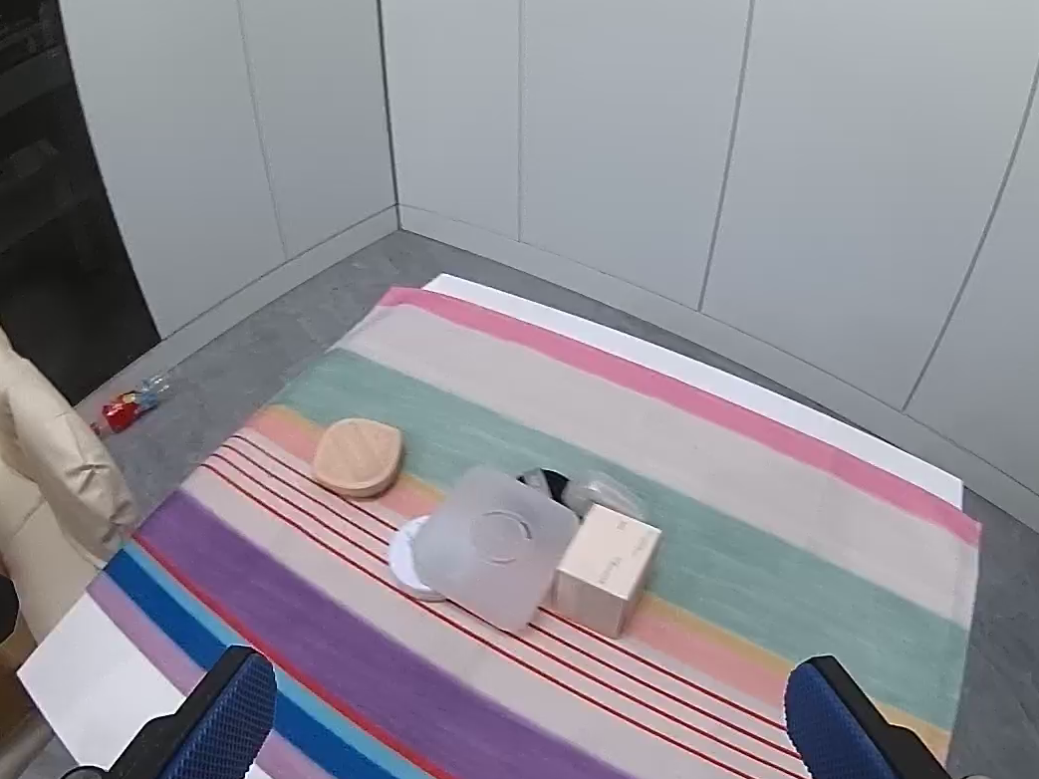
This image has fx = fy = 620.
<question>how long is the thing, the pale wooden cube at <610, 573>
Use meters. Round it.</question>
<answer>0.07 m</answer>
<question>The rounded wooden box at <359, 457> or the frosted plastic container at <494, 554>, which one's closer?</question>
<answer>the frosted plastic container</answer>
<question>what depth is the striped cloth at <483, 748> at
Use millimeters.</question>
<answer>318 mm</answer>
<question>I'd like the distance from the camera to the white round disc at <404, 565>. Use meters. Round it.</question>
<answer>0.38 m</answer>
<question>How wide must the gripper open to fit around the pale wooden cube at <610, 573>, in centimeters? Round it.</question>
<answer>5 cm</answer>
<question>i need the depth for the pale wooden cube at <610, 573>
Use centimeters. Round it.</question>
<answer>33 cm</answer>
